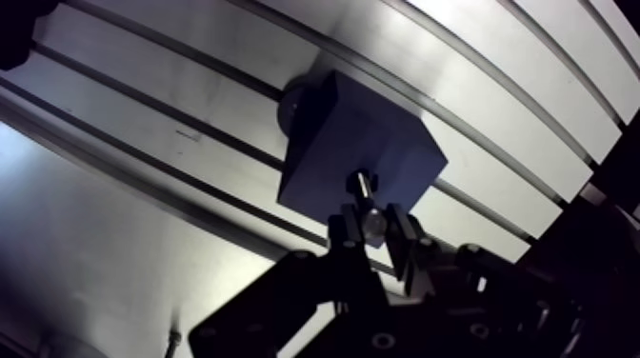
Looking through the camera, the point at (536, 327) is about 9.5 cm away.
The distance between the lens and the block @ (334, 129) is 19.2 cm.
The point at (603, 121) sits 24.6 cm from the camera.
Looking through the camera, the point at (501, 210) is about 29.9 cm away.
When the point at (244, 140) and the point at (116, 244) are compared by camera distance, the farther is the point at (116, 244).
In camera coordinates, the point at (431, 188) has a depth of 29.0 cm.
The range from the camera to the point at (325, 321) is 36.7 cm.
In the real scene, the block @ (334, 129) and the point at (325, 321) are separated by 24.7 cm, point to point.
